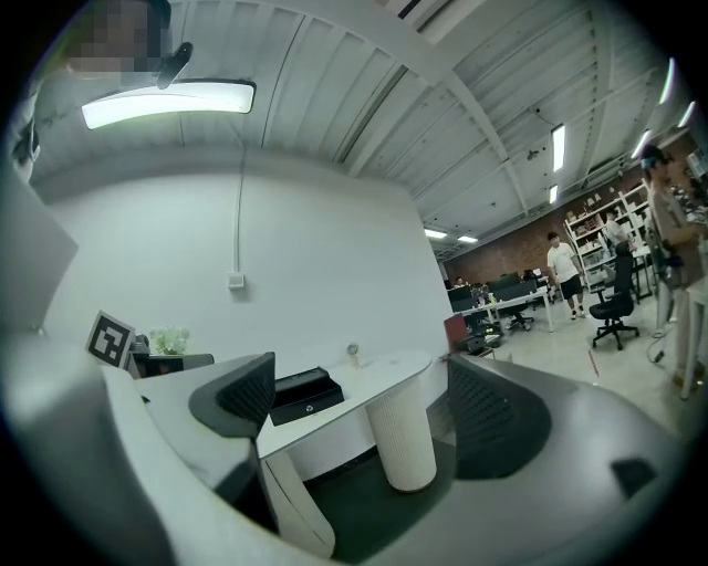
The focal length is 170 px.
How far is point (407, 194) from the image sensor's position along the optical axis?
2.190m

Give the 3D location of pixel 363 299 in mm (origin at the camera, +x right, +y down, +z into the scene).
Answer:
(53, 159, 1239)

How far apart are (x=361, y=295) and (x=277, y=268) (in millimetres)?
618

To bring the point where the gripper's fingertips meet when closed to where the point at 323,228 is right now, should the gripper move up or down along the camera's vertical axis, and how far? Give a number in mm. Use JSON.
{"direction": "up", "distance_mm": 439}

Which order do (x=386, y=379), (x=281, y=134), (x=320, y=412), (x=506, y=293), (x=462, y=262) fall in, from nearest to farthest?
(x=320, y=412), (x=386, y=379), (x=281, y=134), (x=506, y=293), (x=462, y=262)

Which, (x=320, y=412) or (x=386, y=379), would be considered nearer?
(x=320, y=412)

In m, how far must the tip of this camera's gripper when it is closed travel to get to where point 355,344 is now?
0.747

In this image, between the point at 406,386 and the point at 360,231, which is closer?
the point at 406,386

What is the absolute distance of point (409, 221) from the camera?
1.948 metres

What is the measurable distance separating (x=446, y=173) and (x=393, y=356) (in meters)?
2.632

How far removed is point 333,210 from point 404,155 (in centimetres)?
126.0

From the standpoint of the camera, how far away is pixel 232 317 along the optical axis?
779mm

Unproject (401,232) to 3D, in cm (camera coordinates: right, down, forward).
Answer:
(48.9, -49.4, 176.7)

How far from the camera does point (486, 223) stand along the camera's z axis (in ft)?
13.391

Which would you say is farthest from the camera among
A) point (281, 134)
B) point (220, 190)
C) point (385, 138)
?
point (385, 138)

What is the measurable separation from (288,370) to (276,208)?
1090 millimetres

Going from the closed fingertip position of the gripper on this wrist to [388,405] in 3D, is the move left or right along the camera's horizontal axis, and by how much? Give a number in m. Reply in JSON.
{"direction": "right", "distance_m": 0.142}

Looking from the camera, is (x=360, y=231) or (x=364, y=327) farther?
(x=360, y=231)

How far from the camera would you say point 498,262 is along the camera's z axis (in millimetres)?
4278

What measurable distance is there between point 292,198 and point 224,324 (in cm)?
101.4

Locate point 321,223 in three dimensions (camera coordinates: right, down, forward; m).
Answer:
(-0.275, -0.425, 1.267)

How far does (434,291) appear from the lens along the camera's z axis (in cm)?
173.8

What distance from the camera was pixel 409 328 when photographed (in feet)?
4.526

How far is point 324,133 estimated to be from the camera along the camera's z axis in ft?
4.225

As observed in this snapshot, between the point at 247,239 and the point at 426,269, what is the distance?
5.603 feet

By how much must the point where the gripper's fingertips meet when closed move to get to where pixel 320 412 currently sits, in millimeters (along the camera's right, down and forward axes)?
(-104, 365, 322)

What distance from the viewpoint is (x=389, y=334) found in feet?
4.121
